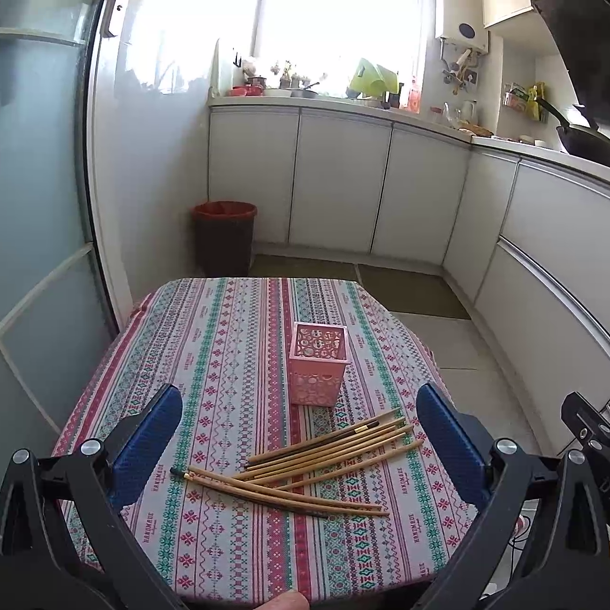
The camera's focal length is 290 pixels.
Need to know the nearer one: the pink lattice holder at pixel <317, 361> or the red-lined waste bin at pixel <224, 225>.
pink lattice holder
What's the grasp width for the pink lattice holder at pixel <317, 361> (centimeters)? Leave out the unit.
7.3
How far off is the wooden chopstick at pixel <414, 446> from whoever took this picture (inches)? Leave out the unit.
13.7
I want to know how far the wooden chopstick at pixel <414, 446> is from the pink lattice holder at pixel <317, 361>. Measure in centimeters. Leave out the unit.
18.5
